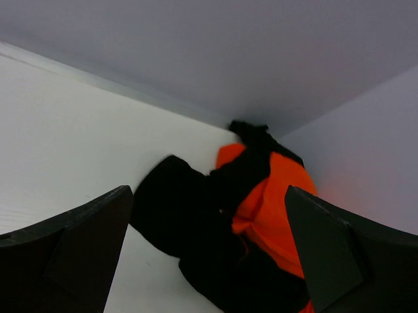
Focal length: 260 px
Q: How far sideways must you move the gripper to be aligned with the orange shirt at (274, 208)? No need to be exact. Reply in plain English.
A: The TCP must translate sideways to align with the orange shirt at (274, 208), by 10 cm to the right.
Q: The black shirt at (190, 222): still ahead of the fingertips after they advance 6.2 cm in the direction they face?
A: Yes
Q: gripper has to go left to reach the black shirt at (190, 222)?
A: Yes
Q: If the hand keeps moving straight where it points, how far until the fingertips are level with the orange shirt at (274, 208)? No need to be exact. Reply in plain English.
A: The along-axis distance from the fingertips to the orange shirt at (274, 208) works out to 10 cm.
